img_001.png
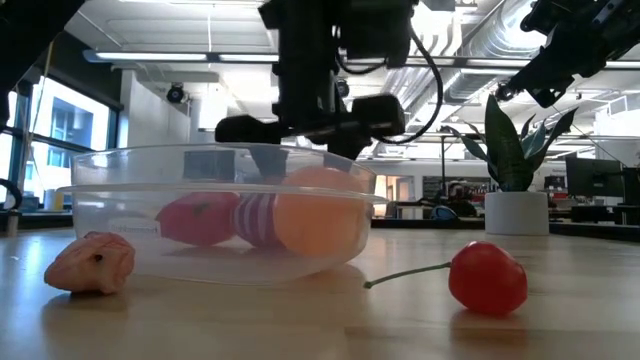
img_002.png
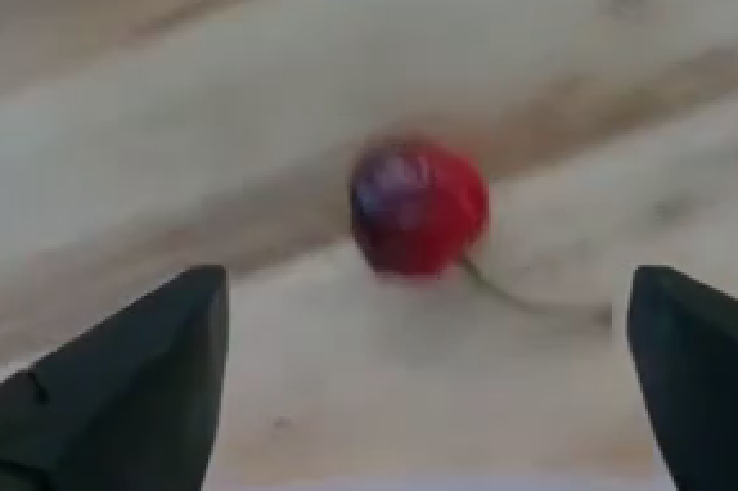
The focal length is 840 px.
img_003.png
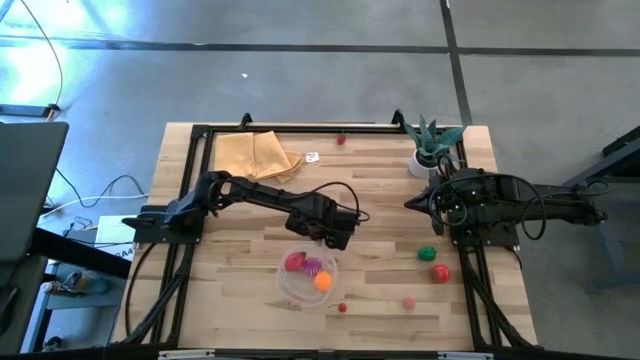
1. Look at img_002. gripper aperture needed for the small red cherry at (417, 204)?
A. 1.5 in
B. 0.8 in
B.
